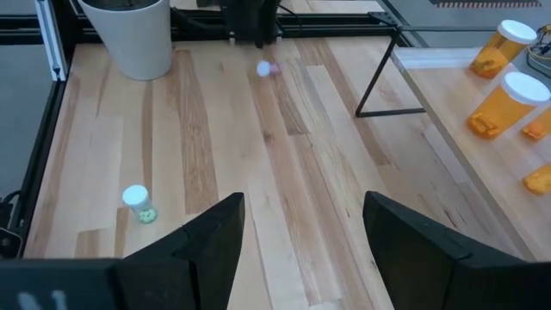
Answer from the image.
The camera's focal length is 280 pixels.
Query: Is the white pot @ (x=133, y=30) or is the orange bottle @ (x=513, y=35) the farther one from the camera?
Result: The white pot
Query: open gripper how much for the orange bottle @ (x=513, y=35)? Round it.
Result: 4 centimeters
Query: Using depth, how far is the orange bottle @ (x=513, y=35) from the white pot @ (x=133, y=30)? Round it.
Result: 53 centimeters
